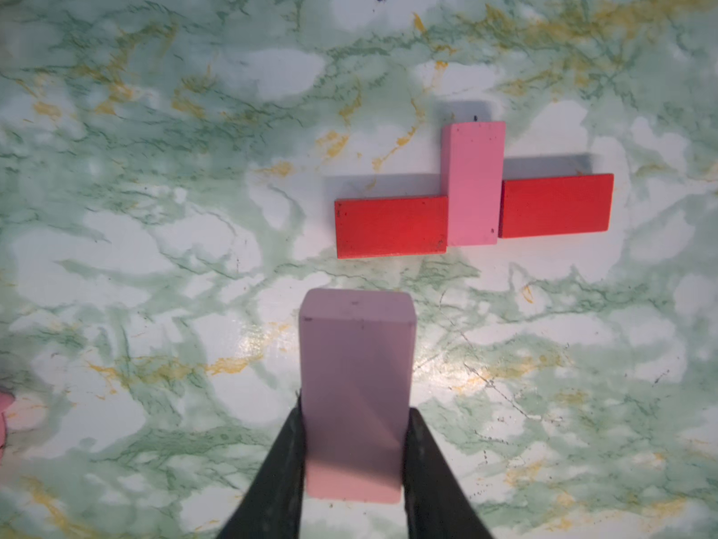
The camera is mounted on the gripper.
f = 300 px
- Is it the pink block at [355, 373] or the spot at pixel [23, 463] that's closer to the camera?
- The pink block at [355, 373]
- Depth-wise, which is further back, the spot at pixel [82, 192] or the spot at pixel [653, 303]?
- The spot at pixel [653, 303]
- In the actual world, the spot at pixel [23, 463] is how far from the pink block at [355, 373]?
- 26.8 cm
- what depth is the spot at pixel [424, 320] at
- 19.5 cm
